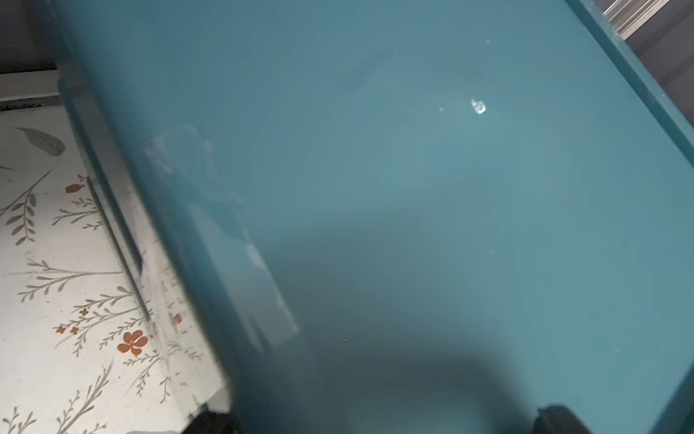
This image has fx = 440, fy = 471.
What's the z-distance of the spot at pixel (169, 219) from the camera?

8.3 centimetres

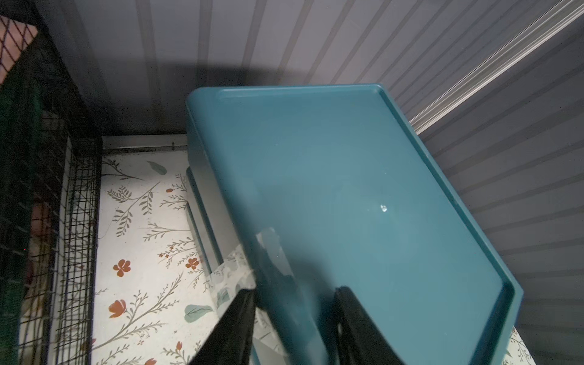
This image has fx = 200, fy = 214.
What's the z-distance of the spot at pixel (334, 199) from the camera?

11.7 centimetres

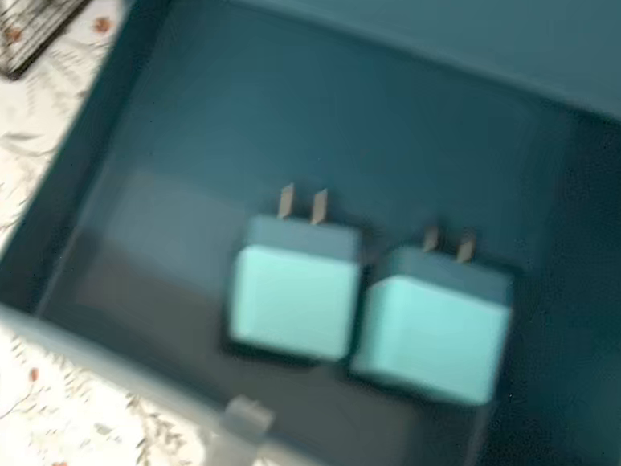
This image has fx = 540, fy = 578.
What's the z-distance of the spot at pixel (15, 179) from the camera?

36.1 centimetres

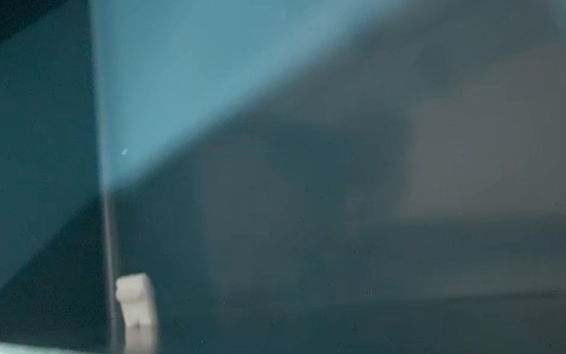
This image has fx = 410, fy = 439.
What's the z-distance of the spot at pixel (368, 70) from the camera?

8.5 centimetres

